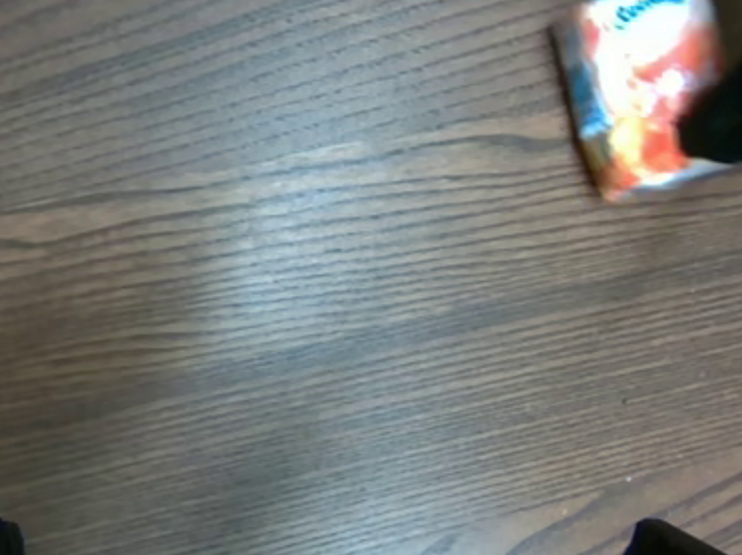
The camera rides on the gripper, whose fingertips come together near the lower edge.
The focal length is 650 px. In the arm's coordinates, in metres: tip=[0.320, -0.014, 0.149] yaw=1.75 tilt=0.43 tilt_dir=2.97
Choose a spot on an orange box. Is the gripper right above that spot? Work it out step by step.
Orange box: pixel (637, 38)
Spot straight below the gripper: (248, 385)
Offset right in the picture: about 0.146 m
Offset up in the picture: about 0.135 m
Picture right, in the arm's axes = (cos(yaw), sin(yaw)) = (cos(1.75), sin(1.75)) = (-0.178, 0.984)
Picture up, in the arm's axes = (-sin(yaw), cos(yaw)) = (-0.984, -0.178)
Move = offset right * picture right + offset up * picture up = 0.146 * (-0.178, 0.984) + 0.135 * (-0.984, -0.178) = (-0.159, 0.120) m
Target = tip + move = (0.320, -0.014) + (-0.159, 0.120) = (0.161, 0.106) m
Length of the move = sqrt((-0.159)^2 + 0.120^2) = 0.199 m
Lined up (within 0.02 m)? 0.199 >= 0.02, so no
